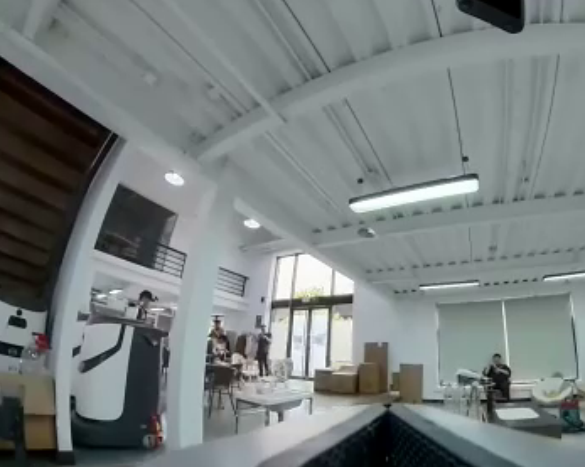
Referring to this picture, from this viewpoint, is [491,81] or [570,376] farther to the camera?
[570,376]

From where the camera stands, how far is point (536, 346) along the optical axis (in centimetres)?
317.4

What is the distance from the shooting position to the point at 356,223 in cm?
324.6

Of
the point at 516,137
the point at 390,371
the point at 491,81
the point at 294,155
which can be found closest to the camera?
the point at 491,81

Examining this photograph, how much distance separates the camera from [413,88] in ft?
4.966

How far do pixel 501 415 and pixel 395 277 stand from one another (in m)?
3.499

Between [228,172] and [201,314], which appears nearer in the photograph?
[201,314]

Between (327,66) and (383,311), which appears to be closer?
(327,66)

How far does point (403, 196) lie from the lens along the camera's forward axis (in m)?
2.024

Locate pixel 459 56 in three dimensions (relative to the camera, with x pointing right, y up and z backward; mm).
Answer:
(770, 991, -1047)

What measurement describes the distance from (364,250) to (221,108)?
2835mm

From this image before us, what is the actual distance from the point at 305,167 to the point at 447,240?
2.266 meters

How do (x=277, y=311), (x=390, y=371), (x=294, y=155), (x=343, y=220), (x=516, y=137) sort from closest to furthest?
(x=516, y=137), (x=294, y=155), (x=343, y=220), (x=390, y=371), (x=277, y=311)

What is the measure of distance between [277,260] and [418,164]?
5.534 metres

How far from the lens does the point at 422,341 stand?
4.694m

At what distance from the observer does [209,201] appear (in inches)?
97.87

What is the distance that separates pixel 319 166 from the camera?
2442mm

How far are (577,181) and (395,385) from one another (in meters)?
5.298

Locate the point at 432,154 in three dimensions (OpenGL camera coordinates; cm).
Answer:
(113.8, 73.2, -195.0)

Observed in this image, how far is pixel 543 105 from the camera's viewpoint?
1.174m

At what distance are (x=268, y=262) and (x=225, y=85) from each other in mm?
5615

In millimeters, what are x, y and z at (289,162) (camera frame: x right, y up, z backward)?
(-46, 659, -2463)

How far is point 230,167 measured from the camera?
262.9 cm
